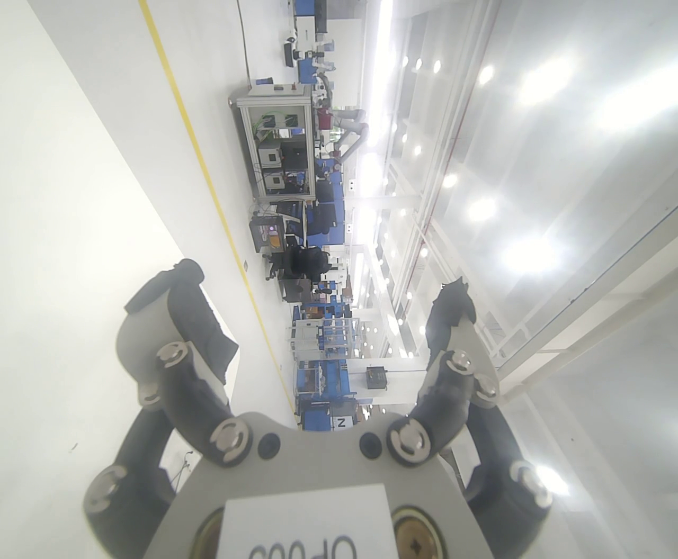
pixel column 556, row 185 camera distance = 3.07 meters
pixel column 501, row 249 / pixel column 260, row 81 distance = 4.50 meters
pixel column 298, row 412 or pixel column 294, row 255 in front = Pixel column 294, row 255
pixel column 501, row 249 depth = 4.09 meters
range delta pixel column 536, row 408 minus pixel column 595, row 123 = 1.84 meters
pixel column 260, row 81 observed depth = 3.02 meters
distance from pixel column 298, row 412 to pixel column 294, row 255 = 3.93 meters
